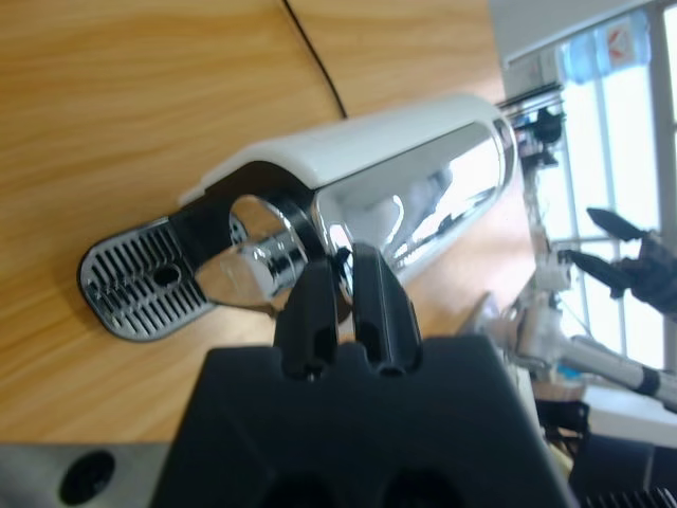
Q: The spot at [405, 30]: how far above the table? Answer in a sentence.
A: The spot at [405, 30] is 0.0 centimeters above the table.
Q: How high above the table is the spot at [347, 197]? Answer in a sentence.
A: The spot at [347, 197] is 20.0 centimeters above the table.
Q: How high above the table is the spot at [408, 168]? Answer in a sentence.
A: Measured up from the table, the spot at [408, 168] is at 20.5 centimeters.
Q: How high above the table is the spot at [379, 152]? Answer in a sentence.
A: Relative to the table, the height of the spot at [379, 152] is 20.0 centimeters.
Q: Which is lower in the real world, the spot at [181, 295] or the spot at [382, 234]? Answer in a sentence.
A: Of the spot at [181, 295] and the spot at [382, 234], the spot at [181, 295] is lower.
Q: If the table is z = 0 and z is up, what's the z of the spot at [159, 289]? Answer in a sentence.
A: Relative to the table, the height of the spot at [159, 289] is 2.4 centimeters.
